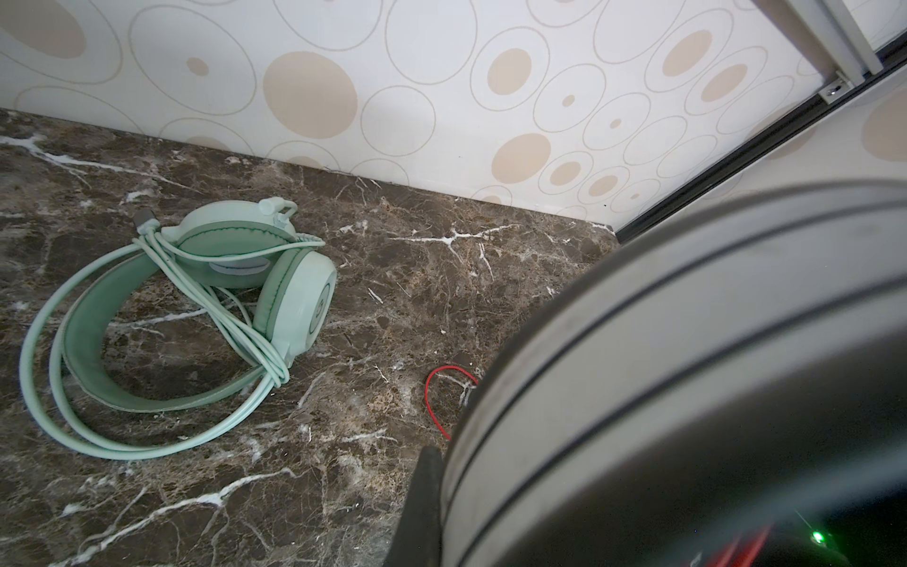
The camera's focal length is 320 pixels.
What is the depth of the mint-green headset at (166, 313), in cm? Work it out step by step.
Physical size ≈ 17.5 cm
Endpoints: (109, 253), (255, 407)
Size in pixels = √((255 - 109)² + (407 - 253)²) = 212 px
Depth = focal length × physical size / size in pixels = 320 × 17.5 / 212 = 26.4 cm
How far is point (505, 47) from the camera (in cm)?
38.0
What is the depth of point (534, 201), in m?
0.653
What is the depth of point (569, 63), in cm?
41.3
